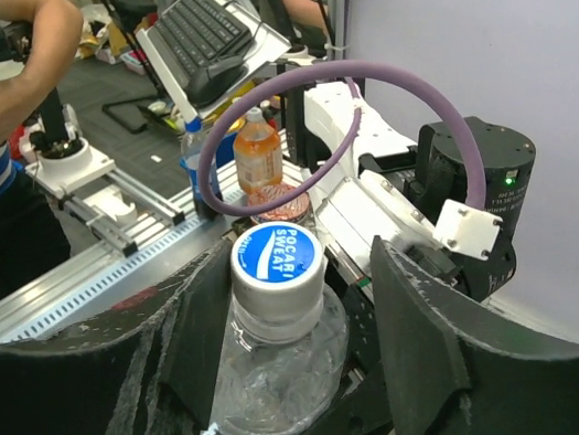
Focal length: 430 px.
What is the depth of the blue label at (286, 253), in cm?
13.6
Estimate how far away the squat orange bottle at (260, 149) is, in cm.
92.7
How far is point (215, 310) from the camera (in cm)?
8.9
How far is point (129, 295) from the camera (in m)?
0.786
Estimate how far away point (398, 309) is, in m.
0.087
